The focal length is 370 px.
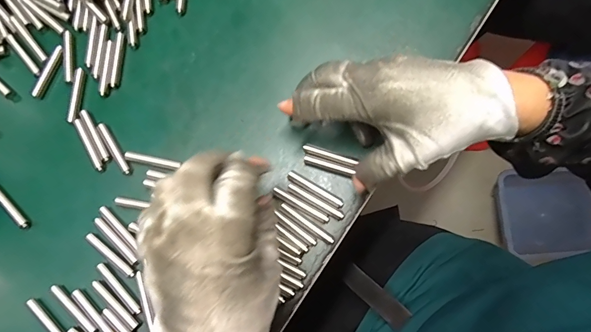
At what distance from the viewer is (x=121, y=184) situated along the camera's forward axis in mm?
304

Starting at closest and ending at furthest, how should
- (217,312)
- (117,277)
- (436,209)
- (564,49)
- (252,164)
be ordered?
(217,312)
(252,164)
(117,277)
(564,49)
(436,209)

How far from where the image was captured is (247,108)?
0.311 metres

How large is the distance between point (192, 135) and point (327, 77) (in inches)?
4.97

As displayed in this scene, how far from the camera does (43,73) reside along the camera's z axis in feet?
1.091

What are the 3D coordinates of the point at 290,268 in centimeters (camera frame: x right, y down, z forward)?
(-0.3, 7.7, 26.7)

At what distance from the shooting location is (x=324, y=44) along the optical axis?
0.314 meters

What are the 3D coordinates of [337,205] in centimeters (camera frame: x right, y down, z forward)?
(3.3, 3.1, 27.9)

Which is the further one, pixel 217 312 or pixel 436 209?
pixel 436 209

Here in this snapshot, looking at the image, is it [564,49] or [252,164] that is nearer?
[252,164]

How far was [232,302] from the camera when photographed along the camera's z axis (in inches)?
7.43

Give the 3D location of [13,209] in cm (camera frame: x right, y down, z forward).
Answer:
(-22.7, 3.6, 30.5)

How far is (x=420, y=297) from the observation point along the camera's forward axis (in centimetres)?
36.6

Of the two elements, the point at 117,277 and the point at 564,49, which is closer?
the point at 117,277

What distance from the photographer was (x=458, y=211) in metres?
0.986

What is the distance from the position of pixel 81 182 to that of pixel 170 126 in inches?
3.35

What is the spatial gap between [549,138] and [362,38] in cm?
16.6

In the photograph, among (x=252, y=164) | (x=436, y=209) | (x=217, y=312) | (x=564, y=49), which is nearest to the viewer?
(x=217, y=312)

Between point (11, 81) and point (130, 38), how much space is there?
0.368 ft

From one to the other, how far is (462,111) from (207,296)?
0.582 ft

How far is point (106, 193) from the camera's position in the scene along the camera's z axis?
0.303 m

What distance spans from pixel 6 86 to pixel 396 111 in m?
0.333

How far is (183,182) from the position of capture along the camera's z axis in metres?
0.204
